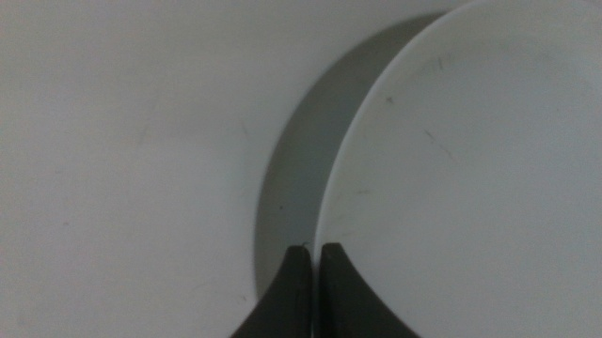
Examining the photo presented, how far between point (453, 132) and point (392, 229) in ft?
0.161

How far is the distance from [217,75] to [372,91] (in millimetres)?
65

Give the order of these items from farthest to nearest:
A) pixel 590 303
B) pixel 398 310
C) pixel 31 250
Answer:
1. pixel 590 303
2. pixel 398 310
3. pixel 31 250

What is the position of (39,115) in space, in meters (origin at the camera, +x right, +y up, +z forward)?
(-0.096, 0.020, 0.157)

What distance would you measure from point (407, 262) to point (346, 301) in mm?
96

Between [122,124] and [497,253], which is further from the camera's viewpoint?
[497,253]

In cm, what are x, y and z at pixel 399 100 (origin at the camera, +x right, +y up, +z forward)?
(4.1, 2.8, 17.7)

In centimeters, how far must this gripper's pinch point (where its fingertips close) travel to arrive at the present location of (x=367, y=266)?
5.6

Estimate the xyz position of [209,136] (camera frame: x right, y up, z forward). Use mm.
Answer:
(-37, 13, 172)

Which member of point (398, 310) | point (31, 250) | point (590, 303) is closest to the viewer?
point (31, 250)

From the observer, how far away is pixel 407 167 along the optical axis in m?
0.176

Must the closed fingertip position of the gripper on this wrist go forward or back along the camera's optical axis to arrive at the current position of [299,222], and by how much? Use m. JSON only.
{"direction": "forward", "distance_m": 0.061}

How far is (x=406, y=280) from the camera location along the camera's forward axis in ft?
0.572

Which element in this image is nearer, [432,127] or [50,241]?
[50,241]

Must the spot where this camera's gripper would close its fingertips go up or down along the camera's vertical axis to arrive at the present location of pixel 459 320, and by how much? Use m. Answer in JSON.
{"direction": "down", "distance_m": 0.033}

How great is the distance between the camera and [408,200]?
17.6cm

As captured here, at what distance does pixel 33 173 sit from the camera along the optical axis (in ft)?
0.509

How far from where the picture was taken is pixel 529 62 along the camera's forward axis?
0.183 m

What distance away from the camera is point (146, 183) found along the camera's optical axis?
16.5 cm

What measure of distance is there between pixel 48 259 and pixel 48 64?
72mm

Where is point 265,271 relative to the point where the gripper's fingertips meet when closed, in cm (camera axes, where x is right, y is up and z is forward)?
(-1.8, -1.1, 5.5)

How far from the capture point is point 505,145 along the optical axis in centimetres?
18.5

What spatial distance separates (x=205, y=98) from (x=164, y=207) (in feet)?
0.154

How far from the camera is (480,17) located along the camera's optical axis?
170mm

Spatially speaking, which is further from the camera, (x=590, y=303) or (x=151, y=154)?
(x=590, y=303)

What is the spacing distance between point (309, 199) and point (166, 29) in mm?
90

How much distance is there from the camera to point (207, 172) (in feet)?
0.562
